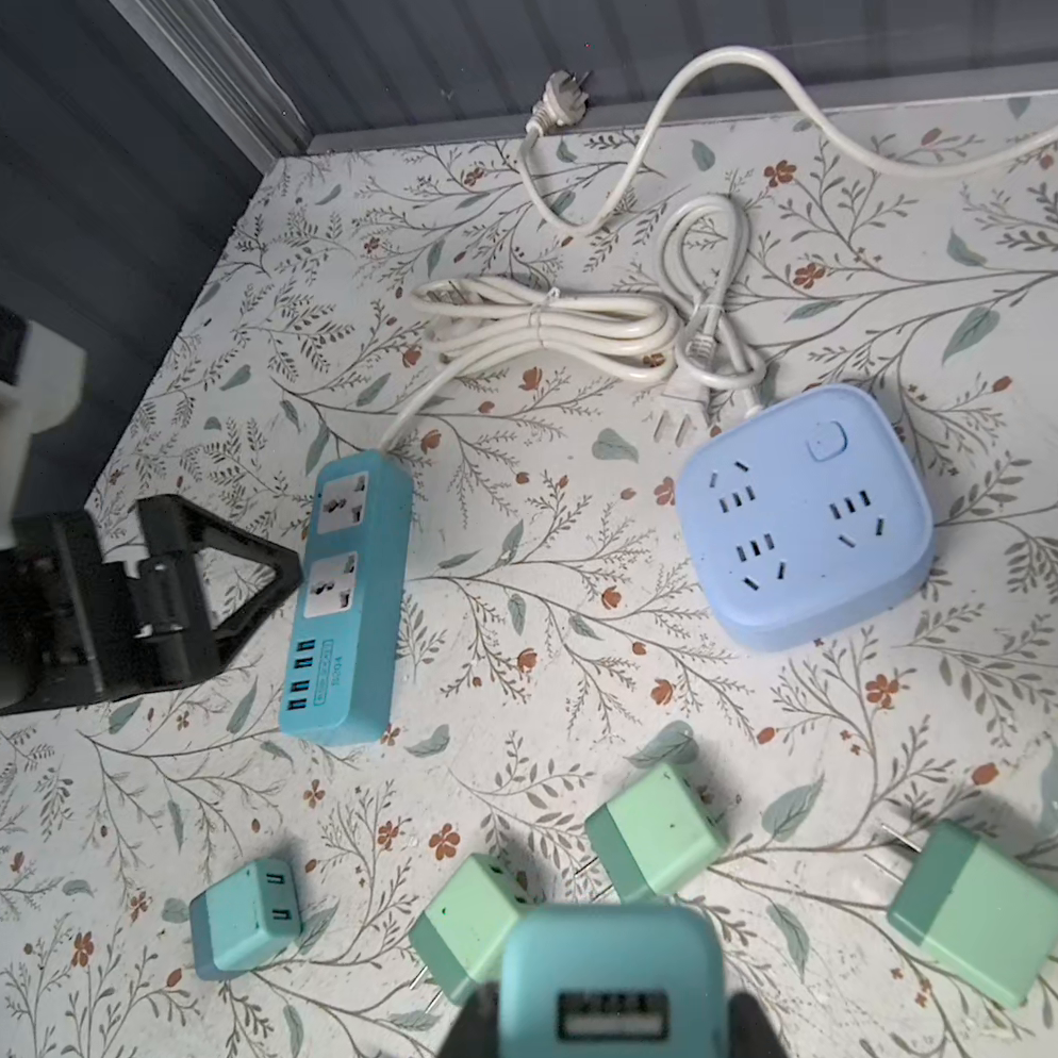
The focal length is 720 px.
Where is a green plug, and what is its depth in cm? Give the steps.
Location: (650, 831)
Edge pixels: (606, 868), (699, 806)
Size in the image = √((699 - 606)² + (868 - 806)²) = 112 px
Actual size ≈ 4.5 cm
Distance from the camera = focal length · actual size / size in the image = 720 · 4.5 / 112 = 28.9 cm
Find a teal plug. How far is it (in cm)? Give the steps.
Location: (977, 911)
Edge pixels: (943, 967), (1011, 860)
Size in the image = √((1011 - 943)² + (967 - 860)²) = 127 px
Actual size ≈ 4.0 cm
Distance from the camera = focal length · actual size / size in the image = 720 · 4.0 / 127 = 22.7 cm
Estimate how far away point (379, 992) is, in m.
0.34
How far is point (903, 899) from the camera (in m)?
0.25
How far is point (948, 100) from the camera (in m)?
0.39
